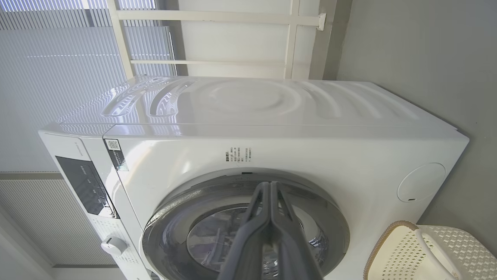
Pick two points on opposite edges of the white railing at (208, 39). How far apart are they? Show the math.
Actual size ~ 75.5 cm
Opposite edges: (116, 39), (295, 39)
Apparent size = 295 - 116 = 179 px
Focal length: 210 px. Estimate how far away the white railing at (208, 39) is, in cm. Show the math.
Distance = focal length * actual size / apparent size = 210 * 75.5 / 179 = 88.6 cm
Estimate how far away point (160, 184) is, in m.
0.378
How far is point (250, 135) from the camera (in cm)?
34.1
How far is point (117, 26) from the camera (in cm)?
81.6
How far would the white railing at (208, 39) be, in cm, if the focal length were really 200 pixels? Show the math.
Distance = focal length * actual size / apparent size = 200 * 75.5 / 179 = 84.4 cm
